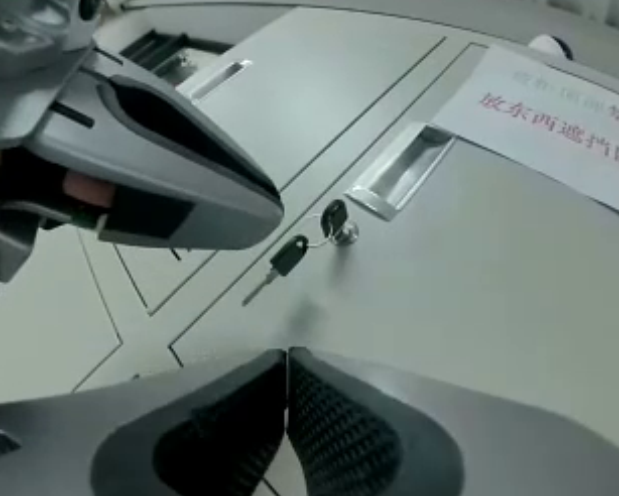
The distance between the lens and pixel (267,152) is 274 millimeters.
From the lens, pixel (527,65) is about 249 millimeters away.
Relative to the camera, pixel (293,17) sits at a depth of 415 millimeters.
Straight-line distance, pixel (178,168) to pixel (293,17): 478 millimeters.
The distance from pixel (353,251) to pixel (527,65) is 276 millimeters.
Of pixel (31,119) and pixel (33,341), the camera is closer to pixel (31,119).
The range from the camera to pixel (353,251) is 207 millimeters.
